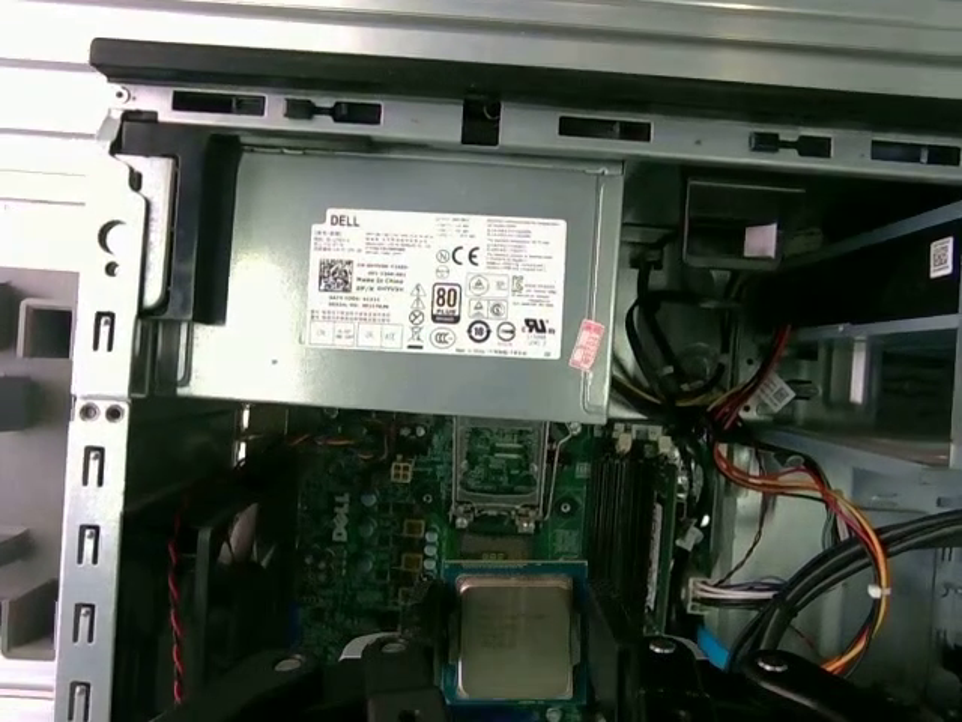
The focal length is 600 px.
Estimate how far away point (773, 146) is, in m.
0.171
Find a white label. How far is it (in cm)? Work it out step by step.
Pixel: (393, 288)
Opposite edges: (310, 277), (562, 290)
Apparent size = sqrt((562 - 310)**2 + (290 - 277)**2) = 252 px
True size ~ 7.7 cm
Distance = focal length * true size / apparent size = 600 * 7.7 / 252 = 18.3 cm
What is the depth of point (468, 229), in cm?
18.1
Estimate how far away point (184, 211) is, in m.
0.169
